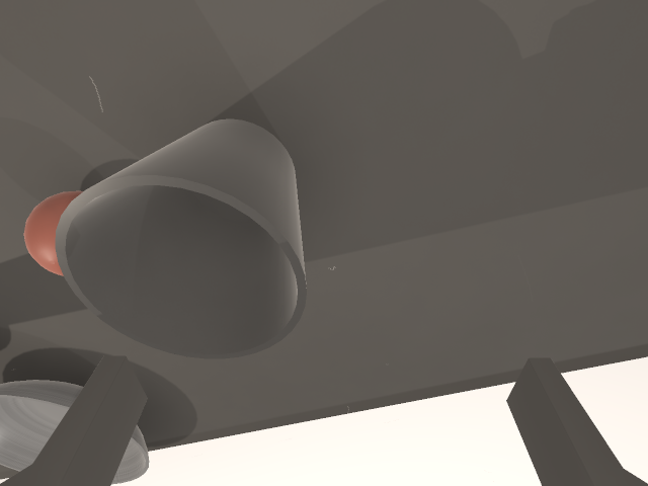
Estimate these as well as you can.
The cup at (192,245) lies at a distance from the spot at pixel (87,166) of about three inches.
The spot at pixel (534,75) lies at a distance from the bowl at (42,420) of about eighteen inches.
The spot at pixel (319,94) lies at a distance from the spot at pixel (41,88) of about five inches.
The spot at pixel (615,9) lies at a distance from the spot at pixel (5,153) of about eleven inches.
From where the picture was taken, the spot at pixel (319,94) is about six inches away.
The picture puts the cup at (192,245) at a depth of seven inches.
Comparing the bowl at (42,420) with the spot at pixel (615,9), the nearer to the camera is the spot at pixel (615,9).
